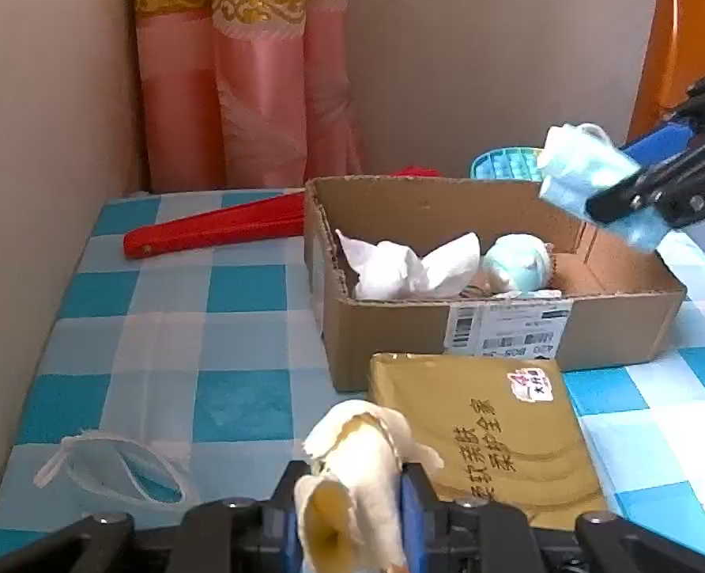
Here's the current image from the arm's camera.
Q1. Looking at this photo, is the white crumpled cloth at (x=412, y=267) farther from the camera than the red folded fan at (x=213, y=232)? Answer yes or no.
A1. no

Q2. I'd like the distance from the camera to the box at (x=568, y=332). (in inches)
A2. Estimated at 12.9 inches.

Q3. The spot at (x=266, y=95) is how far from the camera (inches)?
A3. I'd estimate 21.2 inches.

